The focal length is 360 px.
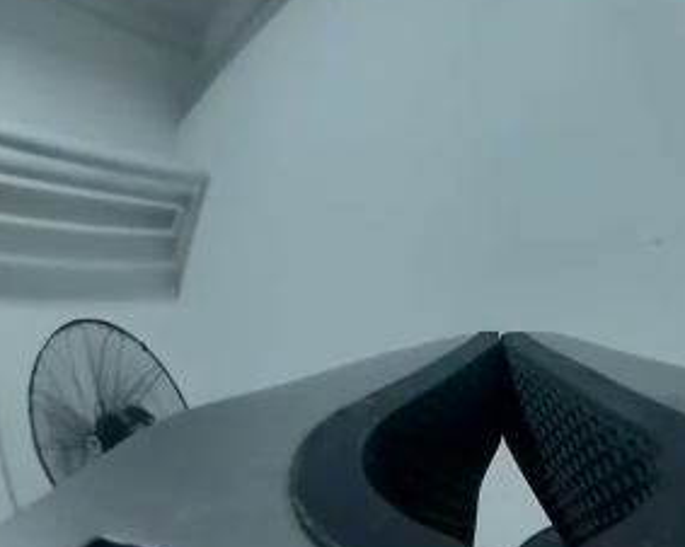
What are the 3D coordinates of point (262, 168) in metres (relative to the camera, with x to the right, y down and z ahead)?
(-0.315, -0.382, 1.421)

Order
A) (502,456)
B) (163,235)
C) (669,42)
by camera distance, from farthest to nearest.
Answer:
(163,235) → (502,456) → (669,42)

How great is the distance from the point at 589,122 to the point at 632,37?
21.4 centimetres

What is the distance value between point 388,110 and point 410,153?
16.0 centimetres

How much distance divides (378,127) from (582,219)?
61.6 cm

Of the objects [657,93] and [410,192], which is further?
[410,192]

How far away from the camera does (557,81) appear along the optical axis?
1.967 feet

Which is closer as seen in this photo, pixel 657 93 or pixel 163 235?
pixel 657 93

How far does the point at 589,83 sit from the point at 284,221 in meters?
1.046

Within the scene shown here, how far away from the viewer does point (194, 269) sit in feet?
6.152

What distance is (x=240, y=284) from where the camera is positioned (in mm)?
1545

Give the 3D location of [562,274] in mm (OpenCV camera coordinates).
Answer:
(425, 24, 651)

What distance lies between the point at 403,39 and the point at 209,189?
3.889 ft

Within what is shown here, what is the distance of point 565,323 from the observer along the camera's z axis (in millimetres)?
658

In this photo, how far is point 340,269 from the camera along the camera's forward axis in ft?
3.672

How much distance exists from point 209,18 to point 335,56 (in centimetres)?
168.2

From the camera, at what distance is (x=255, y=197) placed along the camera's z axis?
4.768 ft

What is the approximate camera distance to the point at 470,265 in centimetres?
80.6

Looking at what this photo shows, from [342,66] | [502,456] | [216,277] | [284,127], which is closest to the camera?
[502,456]

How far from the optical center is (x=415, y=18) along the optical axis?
0.869 meters

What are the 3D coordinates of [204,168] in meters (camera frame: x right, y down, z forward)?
(-0.684, -0.469, 1.809)

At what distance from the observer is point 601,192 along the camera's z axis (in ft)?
1.872
